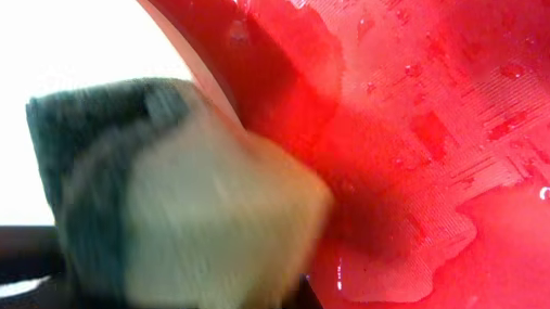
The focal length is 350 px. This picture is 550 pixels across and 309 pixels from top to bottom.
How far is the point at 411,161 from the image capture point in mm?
73

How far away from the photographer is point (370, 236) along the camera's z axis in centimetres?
8.2

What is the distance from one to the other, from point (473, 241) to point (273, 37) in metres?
0.061

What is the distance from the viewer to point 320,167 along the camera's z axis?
0.083 m

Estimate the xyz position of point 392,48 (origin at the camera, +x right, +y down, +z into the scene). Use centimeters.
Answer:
(2.3, -2.1, 6.8)

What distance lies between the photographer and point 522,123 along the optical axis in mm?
62

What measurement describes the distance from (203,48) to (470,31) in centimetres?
5.7

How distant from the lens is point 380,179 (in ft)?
0.253

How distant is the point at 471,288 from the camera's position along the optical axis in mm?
75

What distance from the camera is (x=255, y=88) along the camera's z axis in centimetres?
8.4

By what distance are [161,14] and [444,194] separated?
0.078 metres

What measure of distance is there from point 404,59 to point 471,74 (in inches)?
0.48

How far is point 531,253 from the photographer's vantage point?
68mm

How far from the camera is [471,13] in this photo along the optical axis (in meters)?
0.061

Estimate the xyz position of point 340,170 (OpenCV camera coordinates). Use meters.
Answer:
(0.015, 0.004, 0.081)

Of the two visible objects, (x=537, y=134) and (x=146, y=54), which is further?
(x=146, y=54)

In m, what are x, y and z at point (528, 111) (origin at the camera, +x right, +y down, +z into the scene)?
(0.045, -0.008, 0.061)

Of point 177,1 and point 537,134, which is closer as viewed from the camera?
point 537,134

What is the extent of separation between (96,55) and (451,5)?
0.092 m
